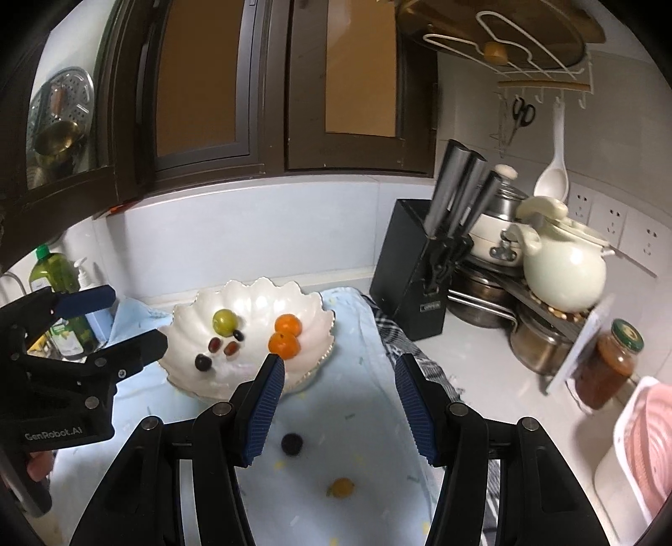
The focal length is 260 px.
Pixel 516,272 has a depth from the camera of 40cm.
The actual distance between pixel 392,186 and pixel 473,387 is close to 41cm.
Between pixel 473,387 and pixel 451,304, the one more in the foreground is pixel 473,387.
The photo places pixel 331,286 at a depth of 55cm.
